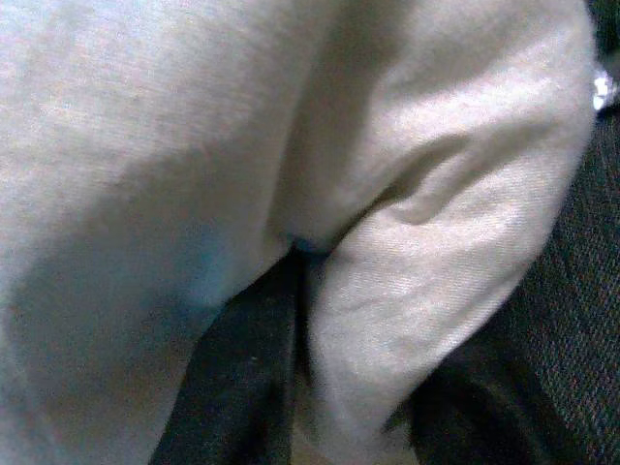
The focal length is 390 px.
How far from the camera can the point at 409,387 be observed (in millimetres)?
61

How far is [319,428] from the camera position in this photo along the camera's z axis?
74mm

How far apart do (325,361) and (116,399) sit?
0.129 ft

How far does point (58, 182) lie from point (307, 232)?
3.7cm

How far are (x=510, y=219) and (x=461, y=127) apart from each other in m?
0.01

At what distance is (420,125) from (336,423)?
0.172 ft

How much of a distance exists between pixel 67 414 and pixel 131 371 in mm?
12

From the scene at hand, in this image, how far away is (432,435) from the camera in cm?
6.3

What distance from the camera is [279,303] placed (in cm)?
7.0

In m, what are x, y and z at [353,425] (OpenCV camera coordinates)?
(0.007, 0.033, 0.068)

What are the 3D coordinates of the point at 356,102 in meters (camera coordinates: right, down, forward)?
(0.007, -0.019, 0.058)

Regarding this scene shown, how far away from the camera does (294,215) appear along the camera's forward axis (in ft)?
0.22

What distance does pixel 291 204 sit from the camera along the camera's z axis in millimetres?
66

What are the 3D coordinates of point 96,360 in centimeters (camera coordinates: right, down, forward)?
(-3.6, 2.2, 6.7)

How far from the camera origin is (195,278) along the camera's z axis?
0.219 feet

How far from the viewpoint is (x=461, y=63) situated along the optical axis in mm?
55

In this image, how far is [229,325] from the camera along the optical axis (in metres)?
0.07
